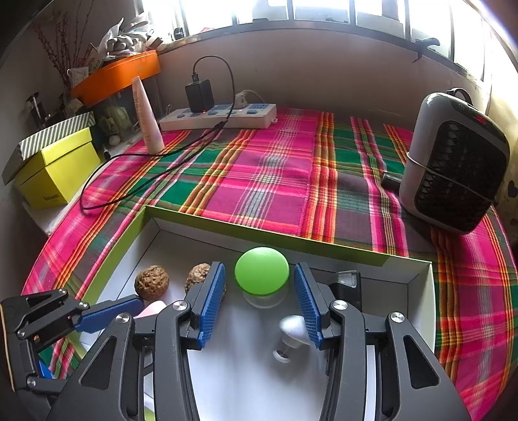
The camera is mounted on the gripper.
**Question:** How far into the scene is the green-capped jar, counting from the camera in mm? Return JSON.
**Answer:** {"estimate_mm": 116}

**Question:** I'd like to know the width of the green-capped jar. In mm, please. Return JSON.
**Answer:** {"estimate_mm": 31}

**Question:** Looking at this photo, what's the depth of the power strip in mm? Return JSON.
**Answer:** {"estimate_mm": 327}

